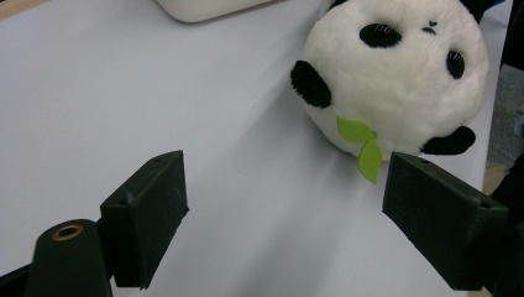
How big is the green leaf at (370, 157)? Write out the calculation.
Real size ≈ 2.7 cm
Edge pixels: (365, 178), (374, 142)
Apparent size = √((374 − 365)² + (178 − 142)²) = 37 px
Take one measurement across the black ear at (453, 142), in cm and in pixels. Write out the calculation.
Real size ≈ 3.2 cm
Edge pixels: (429, 153), (473, 134)
Apparent size = √((473 − 429)² + (153 − 134)²) = 48 px
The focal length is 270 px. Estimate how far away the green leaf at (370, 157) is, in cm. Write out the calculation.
Distance = focal length × real size / apparent size = 270 × 2.7 / 37 = 19.7 cm
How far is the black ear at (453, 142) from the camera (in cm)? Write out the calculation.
Distance = focal length × real size / apparent size = 270 × 3.2 / 48 = 18.0 cm
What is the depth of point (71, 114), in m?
0.238
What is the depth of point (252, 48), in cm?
31.1
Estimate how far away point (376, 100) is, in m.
0.171
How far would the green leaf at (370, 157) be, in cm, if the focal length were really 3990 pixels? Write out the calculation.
Distance = focal length × real size / apparent size = 3990 × 2.7 / 37 = 291.2 cm
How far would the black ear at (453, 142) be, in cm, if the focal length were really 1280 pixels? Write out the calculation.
Distance = focal length × real size / apparent size = 1280 × 3.2 / 48 = 85.3 cm
